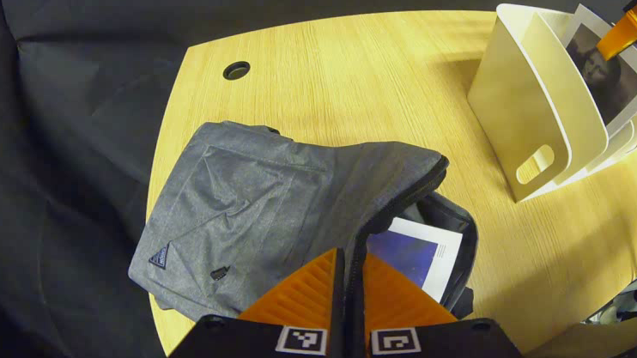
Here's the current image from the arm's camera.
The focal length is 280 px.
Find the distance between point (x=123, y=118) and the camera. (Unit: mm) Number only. 610
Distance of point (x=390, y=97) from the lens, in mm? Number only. 418
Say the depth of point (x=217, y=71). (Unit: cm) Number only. 49.9
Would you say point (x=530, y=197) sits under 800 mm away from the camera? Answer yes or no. yes
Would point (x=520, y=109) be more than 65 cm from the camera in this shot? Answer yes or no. no
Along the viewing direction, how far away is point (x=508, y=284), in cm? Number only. 27.2
